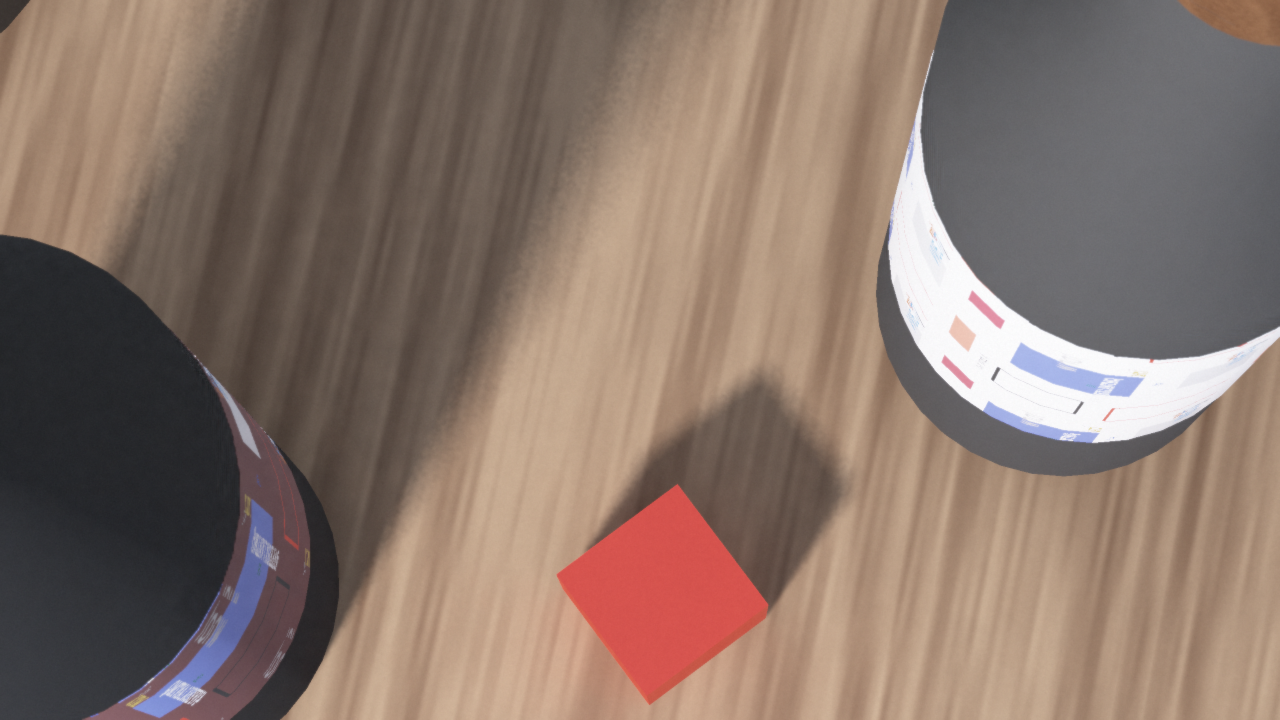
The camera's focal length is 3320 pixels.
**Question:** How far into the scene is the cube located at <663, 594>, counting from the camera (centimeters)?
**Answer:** 51.1 centimeters

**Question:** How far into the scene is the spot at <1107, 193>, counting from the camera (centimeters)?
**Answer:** 38.0 centimeters

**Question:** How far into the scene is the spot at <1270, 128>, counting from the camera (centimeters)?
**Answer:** 36.0 centimeters

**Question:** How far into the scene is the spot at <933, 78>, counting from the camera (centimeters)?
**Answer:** 40.5 centimeters

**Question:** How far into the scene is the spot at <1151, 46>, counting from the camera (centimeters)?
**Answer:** 34.6 centimeters

